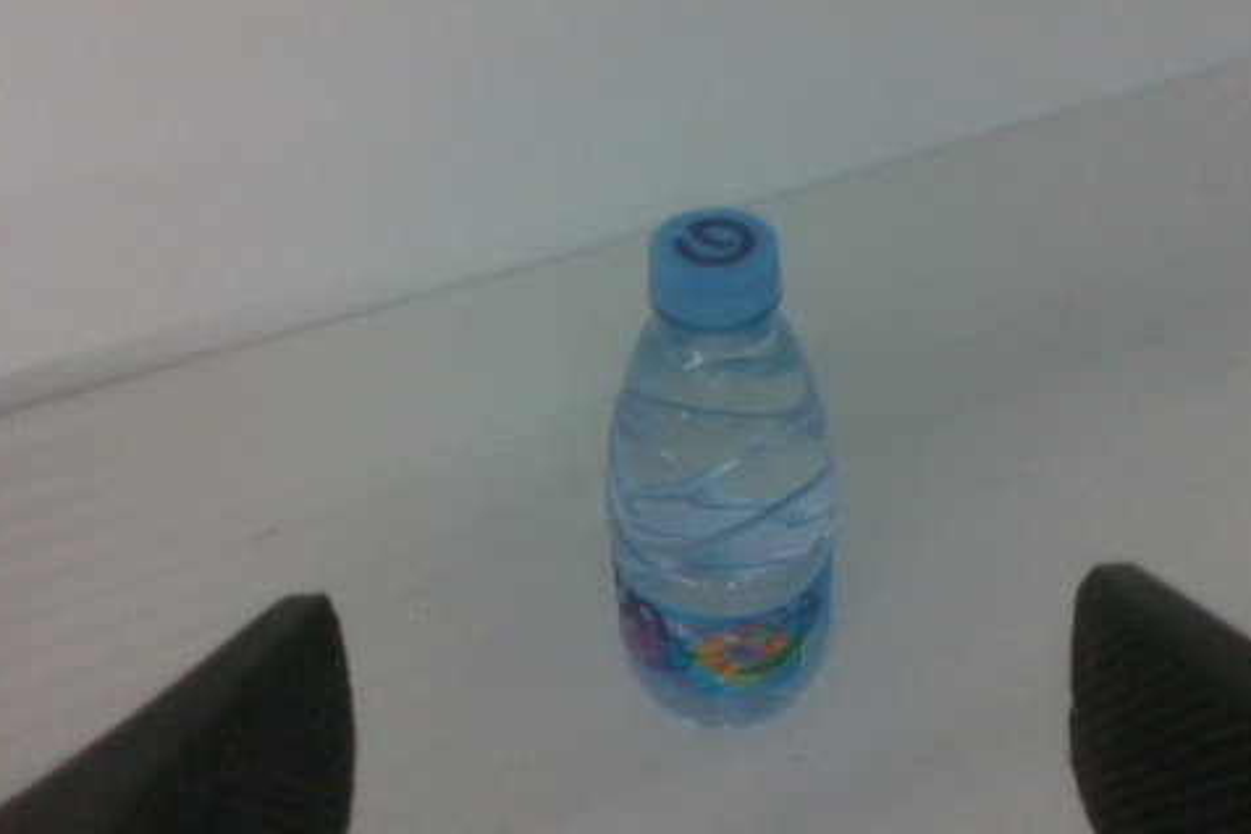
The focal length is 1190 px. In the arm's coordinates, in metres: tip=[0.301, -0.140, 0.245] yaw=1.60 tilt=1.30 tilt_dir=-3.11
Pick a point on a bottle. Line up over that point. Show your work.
Bottle: pixel (719, 455)
Spot straight below the gripper: below the picture
Gap right in the picture ≈ 0.005 m
Gap up in the picture ≈ 0.151 m
Picture right, in the arm's axes = (cos(yaw), sin(yaw)) = (cos(1.60), sin(1.60)) = (-0.029, 1.000)
Picture up, in the arm's axes = (-sin(yaw), cos(yaw)) = (-1.000, -0.029)
Move = gap right × picture right + gap up × picture up = 0.005 × (-0.029, 1.000) + 0.151 × (-1.000, -0.029) = (-0.151, 0.001) m
Target = tip + move = (0.301, -0.140) + (-0.151, 0.001) = (0.150, -0.139) m
Distance to move = √((-0.151)² + 0.001²) = 0.151 m
Lined up to begin with (within 0.02 m)? 0.151 ≥ 0.02, so no
